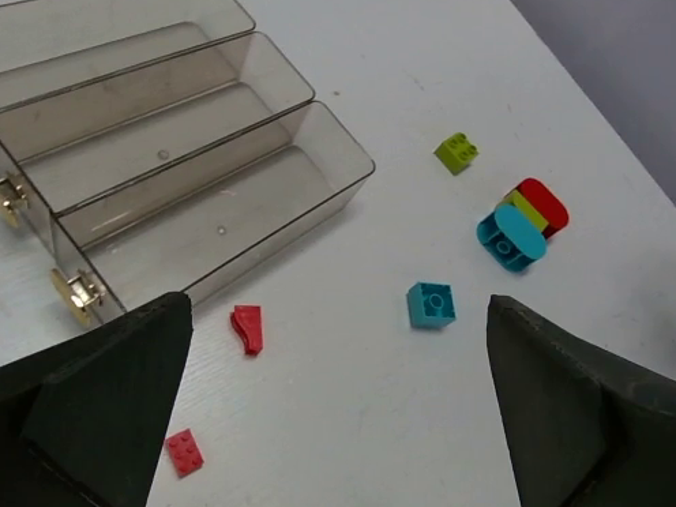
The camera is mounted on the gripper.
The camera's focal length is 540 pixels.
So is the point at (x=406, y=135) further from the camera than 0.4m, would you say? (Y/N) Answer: Y
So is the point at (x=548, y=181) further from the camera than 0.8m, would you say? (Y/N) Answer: N
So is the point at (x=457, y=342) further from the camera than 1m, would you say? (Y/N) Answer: N
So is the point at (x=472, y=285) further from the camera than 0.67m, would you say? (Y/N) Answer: N
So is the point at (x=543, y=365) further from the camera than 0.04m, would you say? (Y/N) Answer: Y
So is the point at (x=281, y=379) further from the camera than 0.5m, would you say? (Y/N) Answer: N
